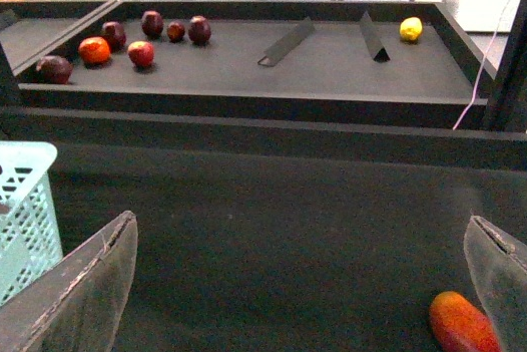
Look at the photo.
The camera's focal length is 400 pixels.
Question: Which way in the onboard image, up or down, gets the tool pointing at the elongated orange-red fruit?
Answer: down

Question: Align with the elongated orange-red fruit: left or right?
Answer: right

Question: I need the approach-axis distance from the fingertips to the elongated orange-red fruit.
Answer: around 20.8 centimetres

